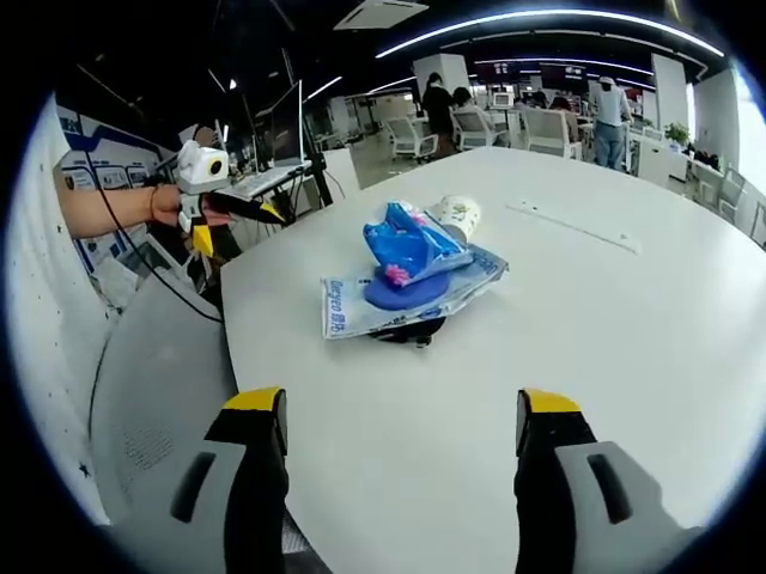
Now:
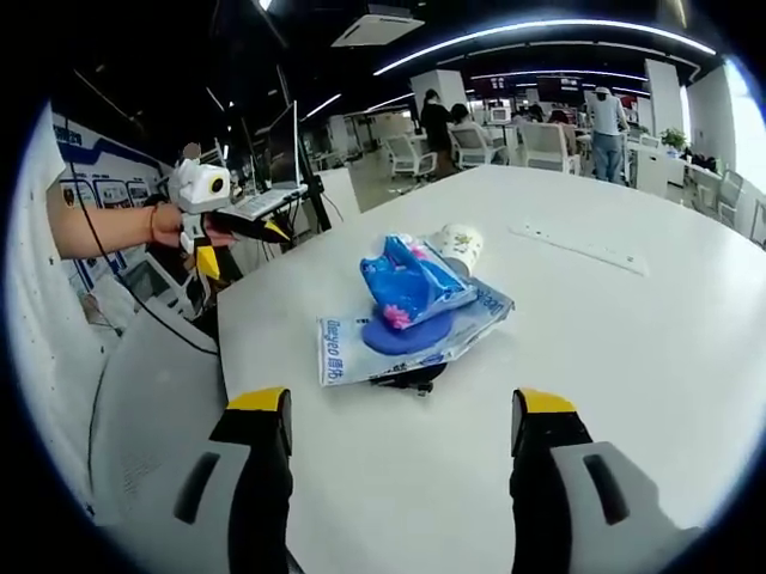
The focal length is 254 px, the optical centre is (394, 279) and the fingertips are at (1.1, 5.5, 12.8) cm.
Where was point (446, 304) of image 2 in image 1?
[444, 263]
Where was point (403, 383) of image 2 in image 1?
[403, 337]
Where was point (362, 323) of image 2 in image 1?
[364, 283]
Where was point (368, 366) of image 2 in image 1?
[369, 320]
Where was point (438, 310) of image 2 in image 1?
[437, 269]
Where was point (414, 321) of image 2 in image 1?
[414, 278]
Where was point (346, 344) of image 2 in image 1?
[348, 302]
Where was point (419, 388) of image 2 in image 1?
[418, 341]
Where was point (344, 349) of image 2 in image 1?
[346, 306]
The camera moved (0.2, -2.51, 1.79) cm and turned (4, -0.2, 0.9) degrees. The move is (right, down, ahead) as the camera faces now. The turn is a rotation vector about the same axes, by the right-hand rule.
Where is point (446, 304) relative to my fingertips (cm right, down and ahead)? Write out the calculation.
In image 1: (444, 263)
Lens distortion: small
Corrected for the turn = (444, 263) rotated by (-4, 0.2, -0.9) degrees = (445, 280)
Parallax in y = 280 - 304 = -24 px
Pixels from centre = 280 - 279 = 1 px
Depth = (focal length * move down - pixels from centre * move ahead) / parallax = (254 * (-2.51) - 1 * 1.79) / (-24) = (-637.54 - 1.79) / (-24) = -639.33 / (-24) = 26.6 cm
Right of the camera = (x - centre x) * depth / focal length = (446 - 394) * 26.6 / 254 = 5.4 cm
Down from the camera = (y - centre y) * depth / focal length = (304 - 279) * 26.6 / 254 = 2.6 cm
Offset = (right, down, depth) - fingertips = (5.4, 2.6, 26.6) - (1.1, 5.5, 12.8) = (4.3, -2.9, 13.8) cm
If I closed now, would that point be between the fingertips? no
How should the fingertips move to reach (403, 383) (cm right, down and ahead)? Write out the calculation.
In image 1: (403, 337)
Lens distortion: too large to triangulate
Depth ~ 23.7 cm
Right of the camera ~ 0.9 cm
Down from the camera ~ 10.4 cm
Offset = (right, down, depth) - fingertips = (0.9, 10.4, 23.7) - (1.1, 5.5, 12.8) = (-0.2, 4.9, 10.9) cm
If I closed now, would that point be between the fingertips? no
